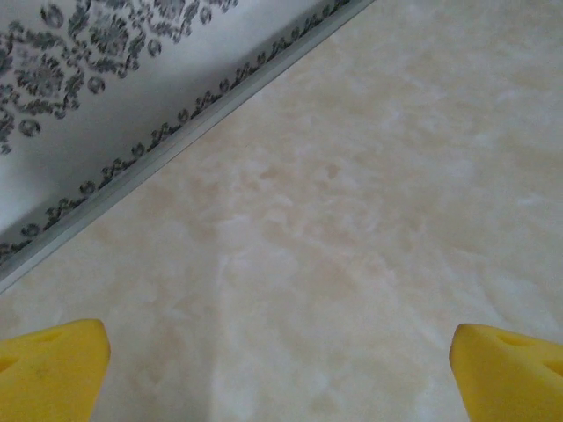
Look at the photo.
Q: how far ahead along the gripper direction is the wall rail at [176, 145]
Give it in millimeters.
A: 225 mm.
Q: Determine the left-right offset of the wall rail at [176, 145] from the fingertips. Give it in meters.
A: Left: 0.088 m.
